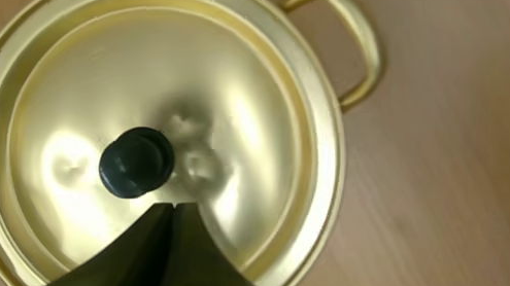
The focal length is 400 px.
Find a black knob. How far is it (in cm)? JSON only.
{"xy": [137, 163], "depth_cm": 14.6}
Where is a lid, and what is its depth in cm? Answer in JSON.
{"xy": [223, 75], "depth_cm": 17.5}
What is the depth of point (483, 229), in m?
0.238
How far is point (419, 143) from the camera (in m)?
0.238
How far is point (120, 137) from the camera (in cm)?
15.1
